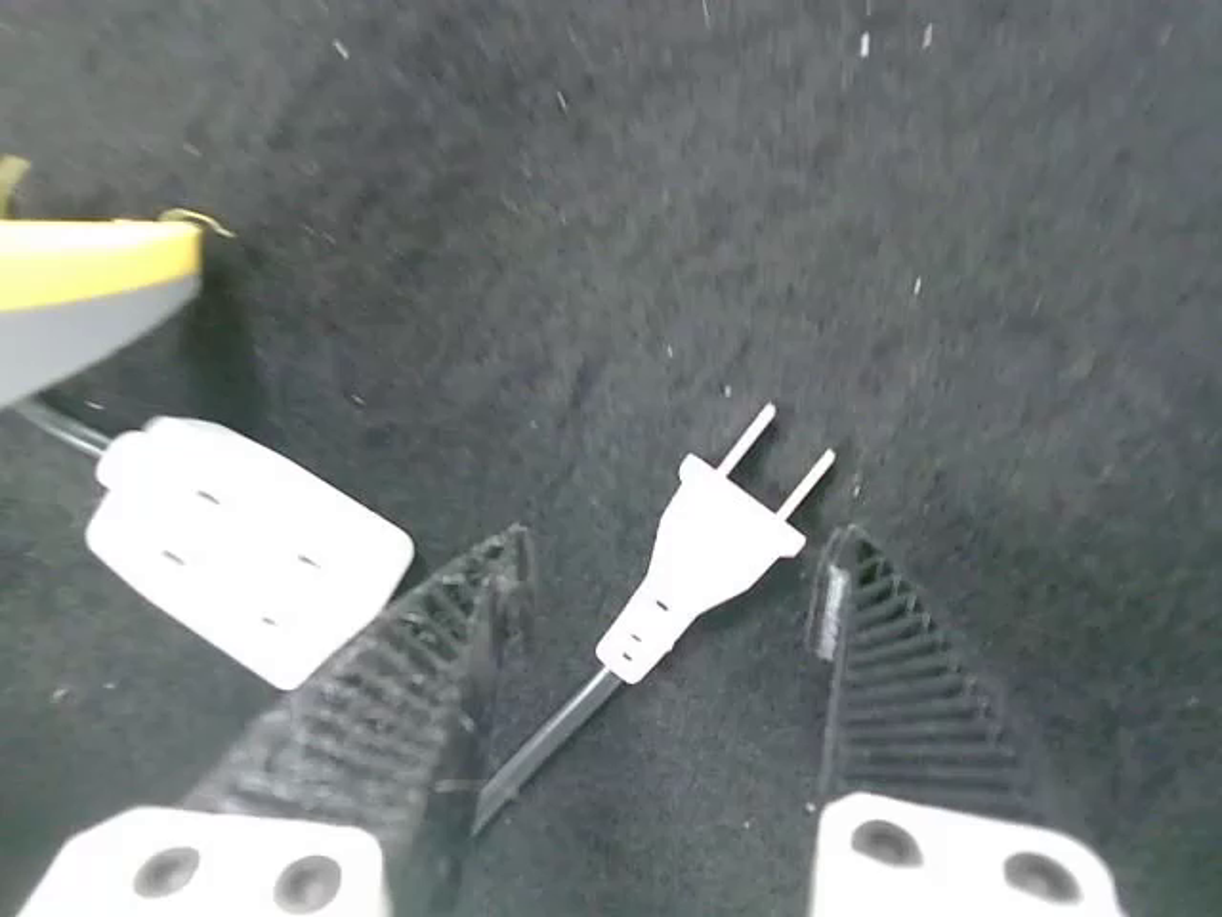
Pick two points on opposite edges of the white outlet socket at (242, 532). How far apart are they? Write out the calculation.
Real size ~ 3.4 cm
Endpoints: (184, 625), (289, 458)
Size in pixels = sqrt((289 - 184)**2 + (625 - 458)**2) = 197 px
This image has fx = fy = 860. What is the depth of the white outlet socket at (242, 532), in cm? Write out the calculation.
Distance from the camera = focal length * real size / size in pixels = 860 * 3.4 / 197 = 14.8 cm
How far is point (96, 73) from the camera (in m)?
0.17
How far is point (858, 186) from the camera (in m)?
0.16
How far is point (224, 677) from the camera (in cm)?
16.9
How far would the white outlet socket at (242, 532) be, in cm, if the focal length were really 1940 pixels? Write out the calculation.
Distance from the camera = focal length * real size / size in pixels = 1940 * 3.4 / 197 = 33.5 cm
